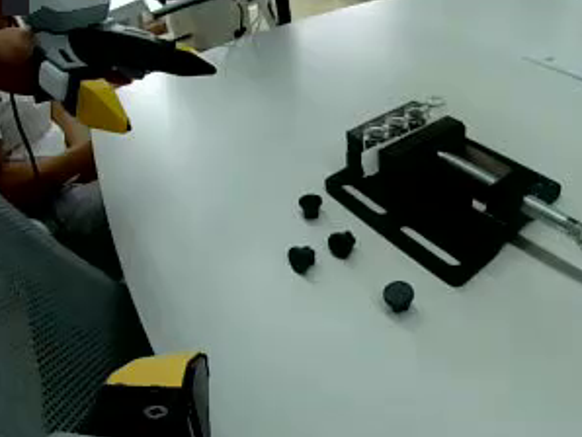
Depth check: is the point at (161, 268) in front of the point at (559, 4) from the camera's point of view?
Yes.
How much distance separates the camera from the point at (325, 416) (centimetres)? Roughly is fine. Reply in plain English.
Its depth is about 21 cm.
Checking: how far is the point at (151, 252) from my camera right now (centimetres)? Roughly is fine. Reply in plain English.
The depth is 34 cm.
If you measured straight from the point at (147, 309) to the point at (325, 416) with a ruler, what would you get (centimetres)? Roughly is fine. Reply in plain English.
Roughly 15 cm.
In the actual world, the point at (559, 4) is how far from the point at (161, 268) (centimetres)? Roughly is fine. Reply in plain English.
Around 99 cm, point to point.
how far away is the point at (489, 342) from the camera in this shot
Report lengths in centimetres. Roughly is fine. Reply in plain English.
Roughly 22 cm from the viewpoint.
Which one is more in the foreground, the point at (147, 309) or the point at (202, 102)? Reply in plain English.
It looks like the point at (147, 309) is nearer.
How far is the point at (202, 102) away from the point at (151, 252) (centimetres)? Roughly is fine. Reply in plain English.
approx 28 cm
